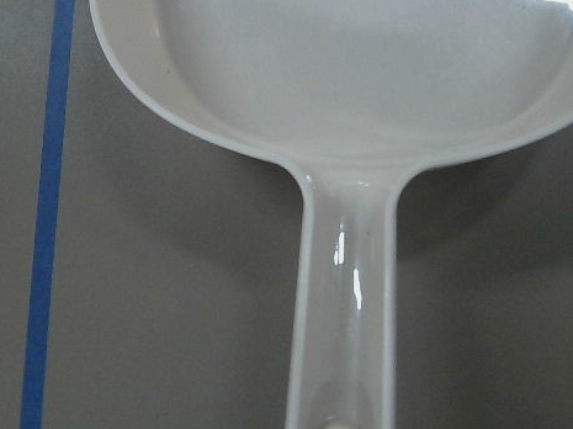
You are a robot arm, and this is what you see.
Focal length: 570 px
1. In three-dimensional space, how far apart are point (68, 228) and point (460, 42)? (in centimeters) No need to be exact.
Somewhere around 20 centimeters.
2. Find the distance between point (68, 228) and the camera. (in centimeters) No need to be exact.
I'd say 27 centimeters.
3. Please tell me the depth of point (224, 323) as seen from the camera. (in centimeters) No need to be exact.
Roughly 26 centimeters from the viewpoint.
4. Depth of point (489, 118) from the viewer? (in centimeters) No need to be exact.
Its depth is about 25 centimeters.
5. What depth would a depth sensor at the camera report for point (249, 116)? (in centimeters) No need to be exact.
26 centimeters or so.
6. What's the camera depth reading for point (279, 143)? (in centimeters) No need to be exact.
Roughly 26 centimeters from the viewpoint.
